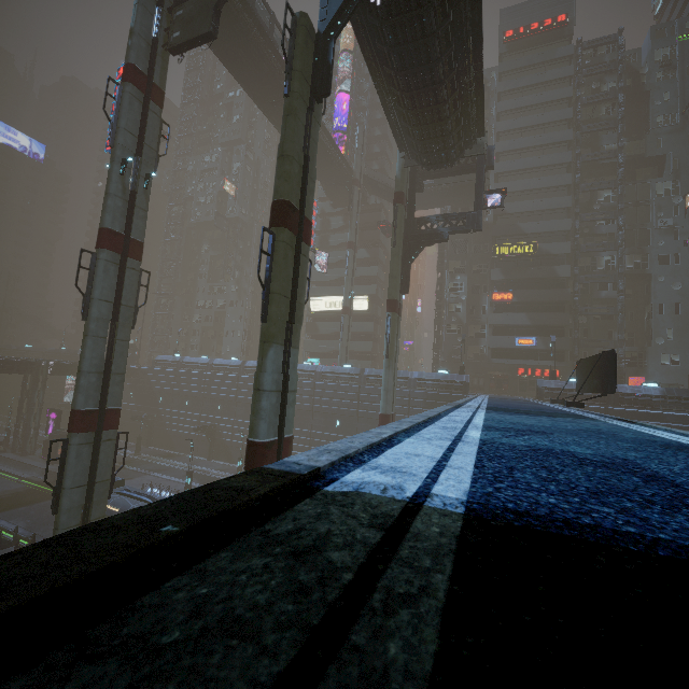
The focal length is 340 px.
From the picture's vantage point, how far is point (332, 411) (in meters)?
41.8

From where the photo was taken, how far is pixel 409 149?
2448 centimetres

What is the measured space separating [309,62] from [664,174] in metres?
51.2

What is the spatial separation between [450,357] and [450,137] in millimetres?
31444

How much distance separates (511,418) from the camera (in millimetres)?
7277

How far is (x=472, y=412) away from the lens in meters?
7.95

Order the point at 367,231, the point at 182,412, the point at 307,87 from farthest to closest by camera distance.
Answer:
1. the point at 367,231
2. the point at 182,412
3. the point at 307,87

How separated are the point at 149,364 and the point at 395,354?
62.9 m

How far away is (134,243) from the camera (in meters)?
18.5

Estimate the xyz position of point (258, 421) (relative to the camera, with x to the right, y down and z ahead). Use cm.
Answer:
(-306, 275, 1230)

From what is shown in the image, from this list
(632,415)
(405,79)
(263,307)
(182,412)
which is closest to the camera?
(263,307)

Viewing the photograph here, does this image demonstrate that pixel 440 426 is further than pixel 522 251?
No

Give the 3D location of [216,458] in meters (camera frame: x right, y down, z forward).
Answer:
(-17.74, 15.79, 47.91)

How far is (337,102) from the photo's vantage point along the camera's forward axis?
59531 millimetres

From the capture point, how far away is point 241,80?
34156mm

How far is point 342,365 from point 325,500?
43.6 m

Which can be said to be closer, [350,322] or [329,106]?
[350,322]

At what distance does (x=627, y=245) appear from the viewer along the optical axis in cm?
4300

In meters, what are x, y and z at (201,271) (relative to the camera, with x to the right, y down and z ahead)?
(-30.02, -15.29, 72.50)

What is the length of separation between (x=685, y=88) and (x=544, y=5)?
21.5 metres

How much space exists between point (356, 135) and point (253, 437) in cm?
4896

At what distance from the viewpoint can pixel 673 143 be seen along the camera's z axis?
139ft

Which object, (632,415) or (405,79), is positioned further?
(632,415)
